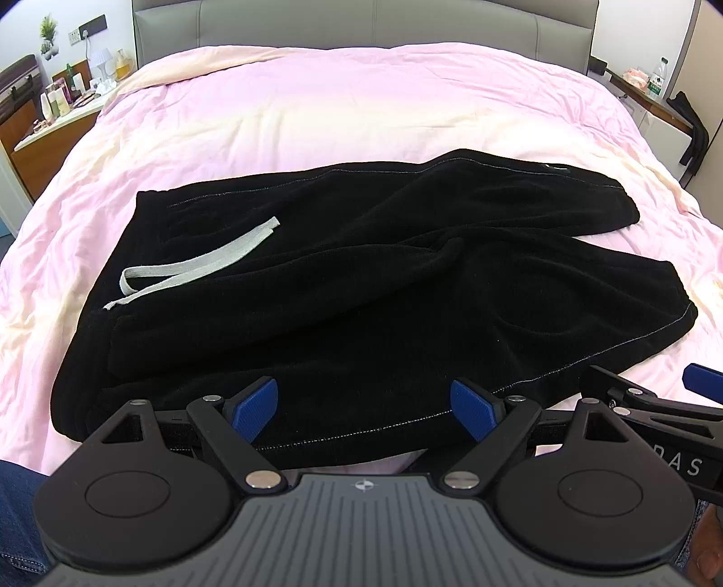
The distance from the camera to the spot at [374, 433] is 11.1 inches.
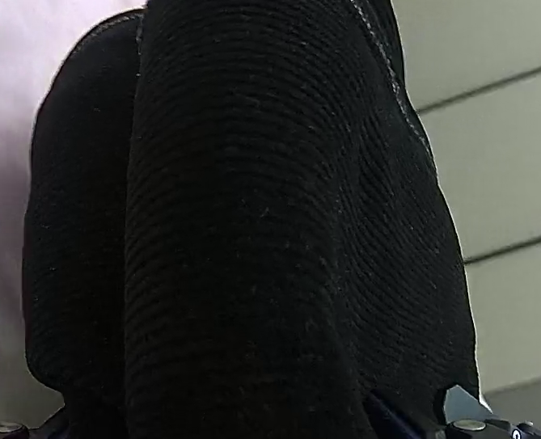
The distance from the camera to the spot at [322, 293] is 3.5 inches.
